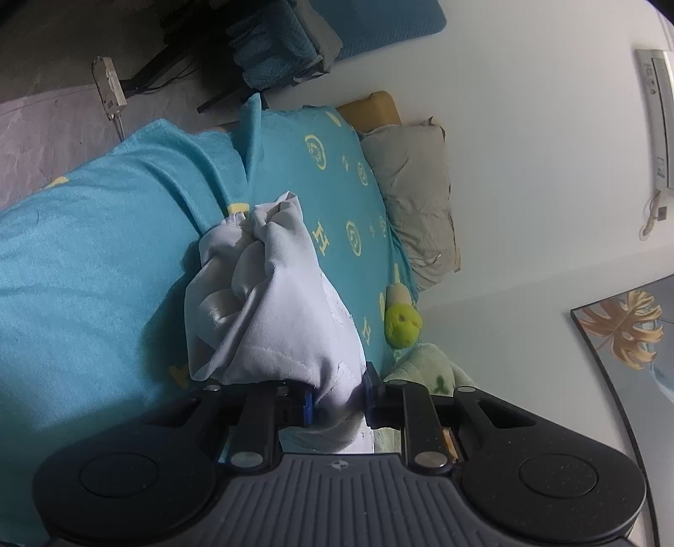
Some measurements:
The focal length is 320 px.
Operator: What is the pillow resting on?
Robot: The bed
Operator: Given the yellow-green soft toy located at [404, 322] and the white wall located at [527, 159], return the one farther from the camera.
Robot: the white wall
Operator: Along the viewing direction, how far away is pixel [218, 120]?
Robot: 36.7 inches
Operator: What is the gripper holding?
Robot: A pale grey-white cloth
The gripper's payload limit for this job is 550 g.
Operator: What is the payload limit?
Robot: The payload limit for this job is 550 g.
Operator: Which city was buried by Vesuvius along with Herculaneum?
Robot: Pompeii was buried along with Herculaneum when Vesuvius erupted in AD 79.
Operator: The teal cover located at [92, 268] or pixel [259, 392], which one's closer?
Robot: pixel [259, 392]
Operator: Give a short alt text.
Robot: A gripper reaches over a bed in a white-walled room, with bedding and cloth in view.
Operator: How much distance separates the camera from the grey pillow located at [415, 197]?
Robot: 43.9 inches
